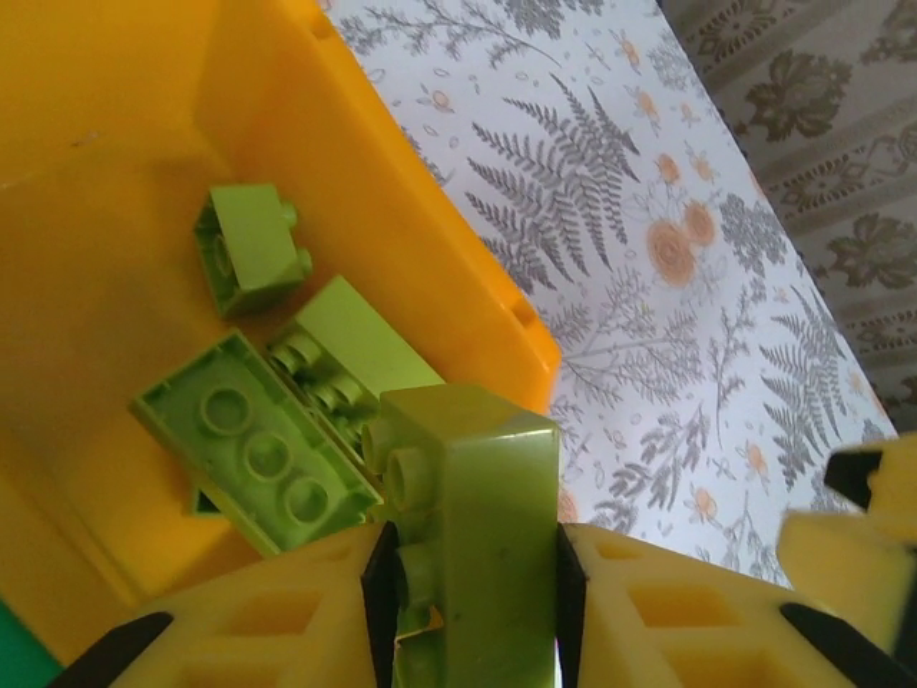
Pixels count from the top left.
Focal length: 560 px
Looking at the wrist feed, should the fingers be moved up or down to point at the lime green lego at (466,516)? up
